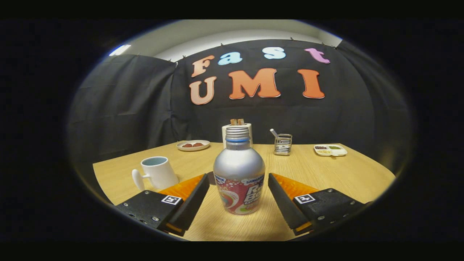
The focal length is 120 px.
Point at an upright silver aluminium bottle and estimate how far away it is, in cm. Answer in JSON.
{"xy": [239, 174], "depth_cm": 13.4}
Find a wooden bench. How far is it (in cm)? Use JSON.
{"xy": [326, 174], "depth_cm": 28.2}
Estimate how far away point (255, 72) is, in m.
0.759
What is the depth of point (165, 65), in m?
0.860
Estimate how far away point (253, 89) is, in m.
0.789
